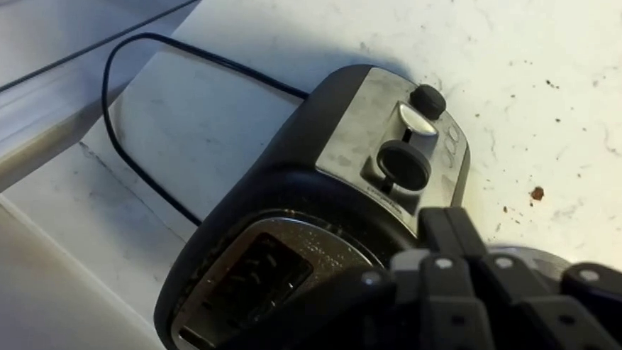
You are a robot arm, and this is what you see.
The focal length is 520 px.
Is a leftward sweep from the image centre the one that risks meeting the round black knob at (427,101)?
no
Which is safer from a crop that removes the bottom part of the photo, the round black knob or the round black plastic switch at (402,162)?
the round black knob
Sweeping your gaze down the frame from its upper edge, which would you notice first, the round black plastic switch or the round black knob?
the round black knob
